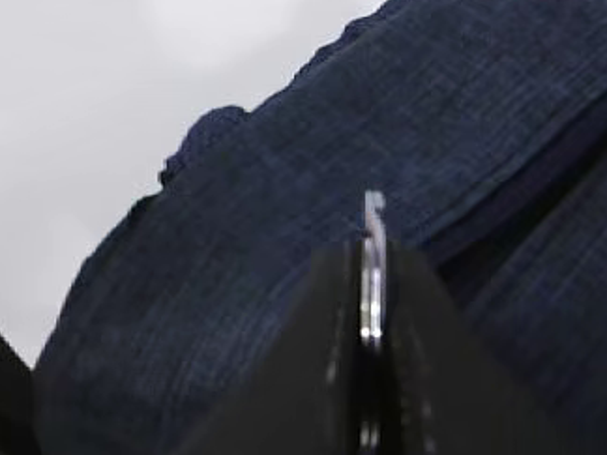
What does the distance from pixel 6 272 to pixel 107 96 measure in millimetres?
99

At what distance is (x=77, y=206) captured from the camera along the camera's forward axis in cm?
41.5

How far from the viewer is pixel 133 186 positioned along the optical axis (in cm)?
41.8

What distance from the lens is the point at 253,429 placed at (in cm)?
8.1

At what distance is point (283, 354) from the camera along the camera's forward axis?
0.302 ft

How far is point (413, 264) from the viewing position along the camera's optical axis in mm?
110

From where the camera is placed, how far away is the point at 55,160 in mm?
430

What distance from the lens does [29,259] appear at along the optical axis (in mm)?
402

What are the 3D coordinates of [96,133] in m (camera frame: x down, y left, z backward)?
(-0.044, 0.096, -0.437)

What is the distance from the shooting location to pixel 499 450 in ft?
0.248

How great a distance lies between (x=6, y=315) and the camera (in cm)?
38.8

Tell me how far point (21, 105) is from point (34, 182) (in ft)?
0.158

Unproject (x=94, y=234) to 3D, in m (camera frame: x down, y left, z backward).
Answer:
(0.002, 0.089, -0.406)

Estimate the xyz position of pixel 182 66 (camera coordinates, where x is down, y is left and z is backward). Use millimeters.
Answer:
(-80, 60, -458)

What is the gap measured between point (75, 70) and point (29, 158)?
55 millimetres
